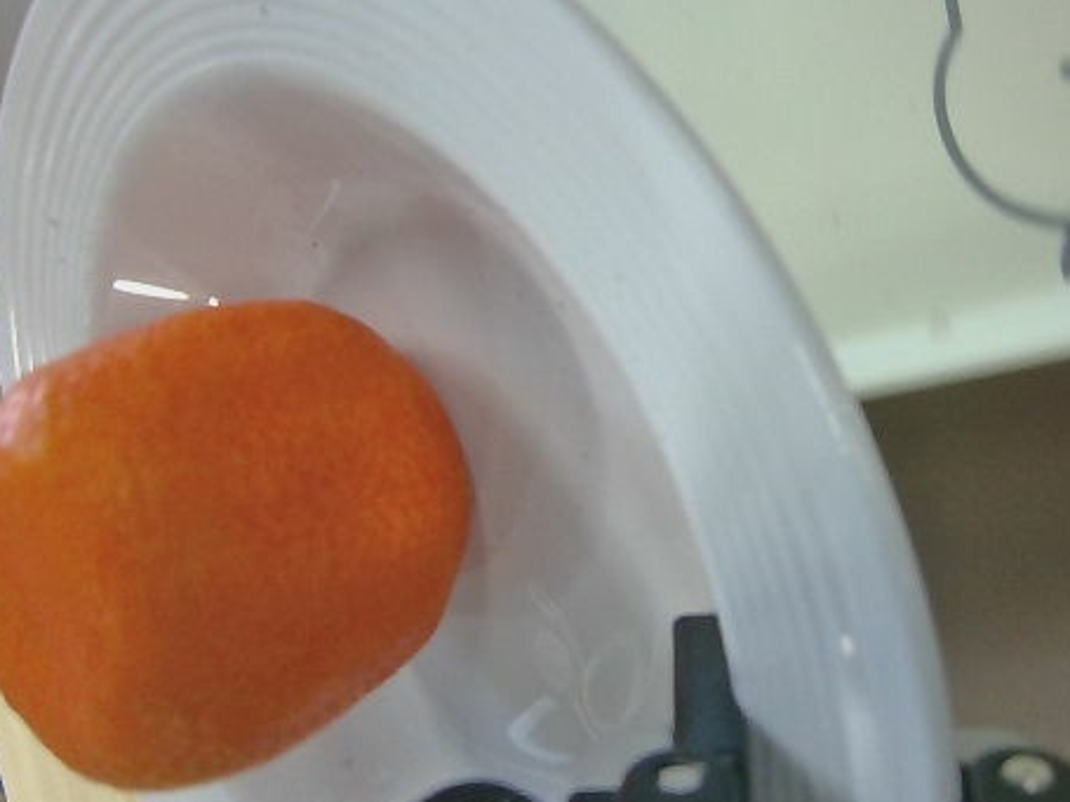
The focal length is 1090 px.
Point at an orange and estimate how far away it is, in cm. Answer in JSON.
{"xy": [205, 516], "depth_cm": 15.1}
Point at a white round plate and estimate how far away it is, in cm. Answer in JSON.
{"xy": [290, 85], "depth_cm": 15.1}
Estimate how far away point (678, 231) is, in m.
0.110
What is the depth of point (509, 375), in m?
0.179
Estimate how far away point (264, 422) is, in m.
0.161
